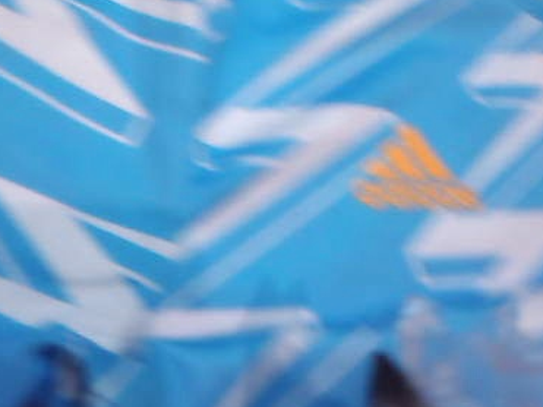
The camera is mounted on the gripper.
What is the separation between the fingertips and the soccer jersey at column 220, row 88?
15.9 centimeters
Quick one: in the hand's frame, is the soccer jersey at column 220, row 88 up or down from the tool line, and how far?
down by 3.3 centimeters
